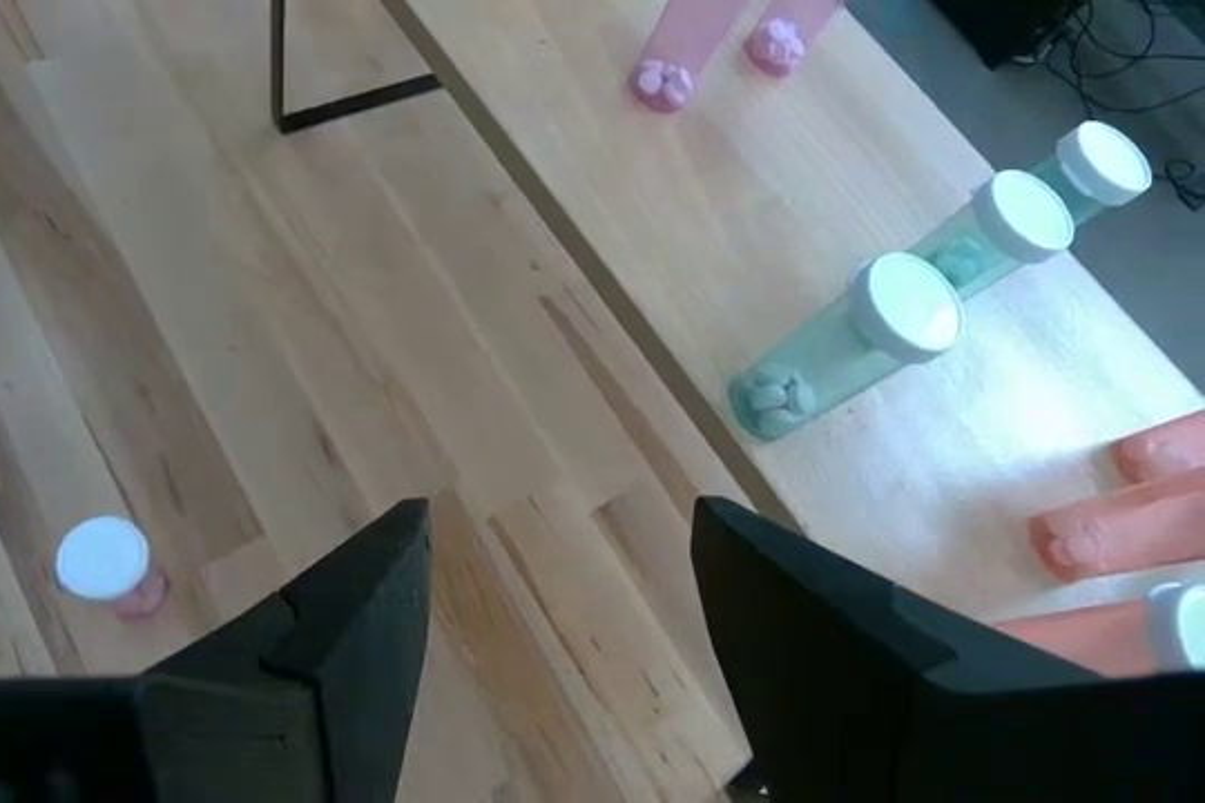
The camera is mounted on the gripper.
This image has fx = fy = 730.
[request] Suppose the pink bottle at column 672, row 85 and the white cap at column 904, row 297 traded spots. Would the pink bottle at column 672, row 85 then be farther from the camera than the white cap at column 904, row 297?
[reply] no
[request] If the pink bottle at column 672, row 85 tows the white cap at column 904, row 297 behind it, which way is the pair heading in the image, right or left?
[reply] left
[request] From the camera's view, the pink bottle at column 672, row 85 is not on which side of the white cap at column 904, row 297: right or left?
[reply] right
